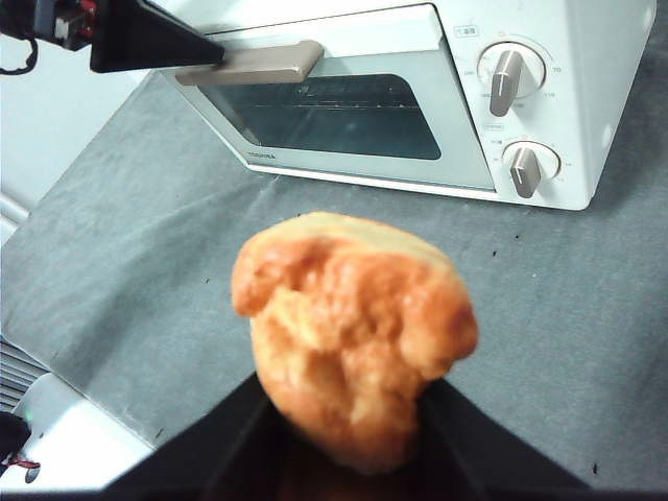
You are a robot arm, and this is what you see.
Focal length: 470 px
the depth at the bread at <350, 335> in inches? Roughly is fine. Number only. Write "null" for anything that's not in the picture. 3
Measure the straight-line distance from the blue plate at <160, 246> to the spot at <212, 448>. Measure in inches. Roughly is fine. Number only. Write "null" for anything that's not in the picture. null
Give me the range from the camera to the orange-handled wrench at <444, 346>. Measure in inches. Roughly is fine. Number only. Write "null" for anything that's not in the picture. null
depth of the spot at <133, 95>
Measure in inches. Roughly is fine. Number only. 35
